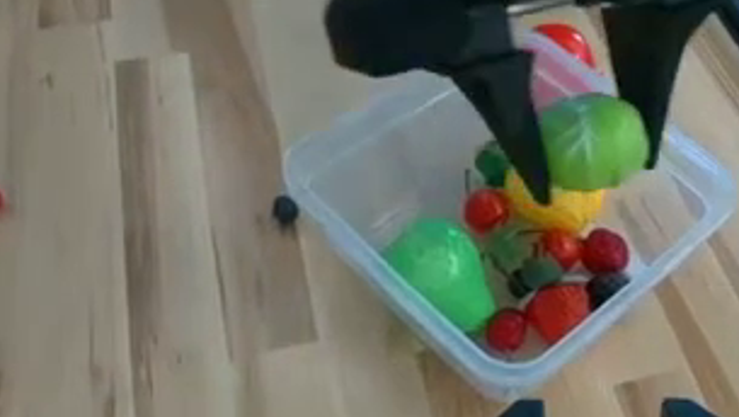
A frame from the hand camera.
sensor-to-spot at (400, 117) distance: 17 inches
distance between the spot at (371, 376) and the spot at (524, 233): 4 inches
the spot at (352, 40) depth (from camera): 12 inches
